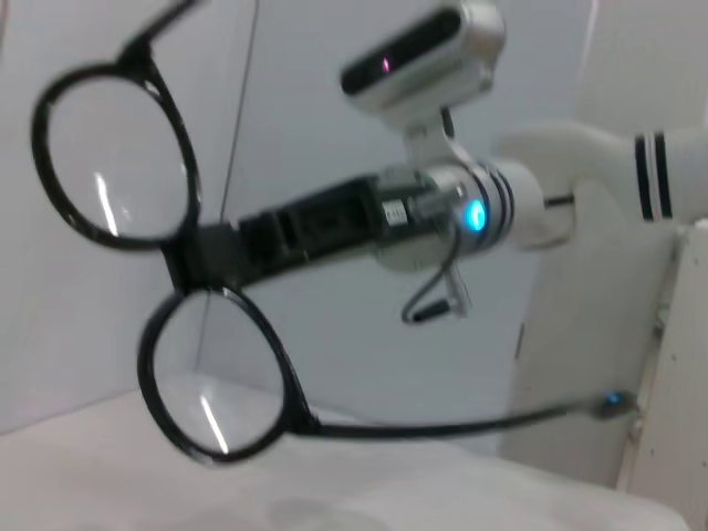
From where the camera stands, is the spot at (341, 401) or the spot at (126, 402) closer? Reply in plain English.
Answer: Measured from the camera, the closer of the spot at (341, 401) and the spot at (126, 402) is the spot at (126, 402).
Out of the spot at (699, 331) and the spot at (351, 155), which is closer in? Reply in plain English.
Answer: When the spot at (699, 331) and the spot at (351, 155) are compared by distance to the camera, the closer is the spot at (351, 155).
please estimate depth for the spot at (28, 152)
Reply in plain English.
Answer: The range from the camera to the spot at (28, 152) is 516 millimeters.
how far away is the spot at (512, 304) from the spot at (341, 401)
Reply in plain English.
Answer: A string stretched from the spot at (341, 401) to the spot at (512, 304) would measure 235 millimeters.
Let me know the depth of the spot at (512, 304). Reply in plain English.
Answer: The depth of the spot at (512, 304) is 768 millimeters.
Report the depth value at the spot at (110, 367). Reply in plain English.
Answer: The spot at (110, 367) is at a depth of 688 millimeters.
